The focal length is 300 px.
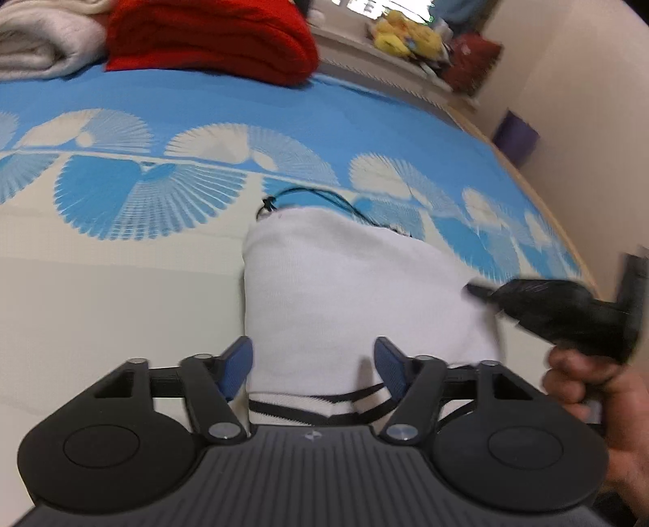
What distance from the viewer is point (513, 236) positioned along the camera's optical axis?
0.65 meters

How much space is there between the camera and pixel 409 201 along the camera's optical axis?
0.54m

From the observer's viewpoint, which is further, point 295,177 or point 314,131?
point 314,131

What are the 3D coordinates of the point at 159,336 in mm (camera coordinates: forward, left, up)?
(242, 143, -60)

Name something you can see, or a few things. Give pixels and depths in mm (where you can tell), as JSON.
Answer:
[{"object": "black-striped hem", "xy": [295, 411]}, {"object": "blue-and-cream patterned bed", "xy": [101, 307], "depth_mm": 234}]

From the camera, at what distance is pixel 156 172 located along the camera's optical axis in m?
0.37

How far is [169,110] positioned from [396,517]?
65.0 cm

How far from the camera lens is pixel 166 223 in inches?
12.76

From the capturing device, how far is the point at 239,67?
0.68 meters

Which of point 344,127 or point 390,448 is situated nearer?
point 390,448

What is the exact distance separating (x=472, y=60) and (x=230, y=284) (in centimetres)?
161.6

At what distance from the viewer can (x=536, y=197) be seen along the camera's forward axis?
880 mm

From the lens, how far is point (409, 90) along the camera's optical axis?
1.26 metres

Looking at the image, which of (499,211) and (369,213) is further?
(499,211)

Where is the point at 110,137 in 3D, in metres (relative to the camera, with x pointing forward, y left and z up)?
(0.385, 0.348, 0.224)

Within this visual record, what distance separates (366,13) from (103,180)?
1.84 meters

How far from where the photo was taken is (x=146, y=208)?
12.87 inches

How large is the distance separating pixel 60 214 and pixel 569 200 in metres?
1.70
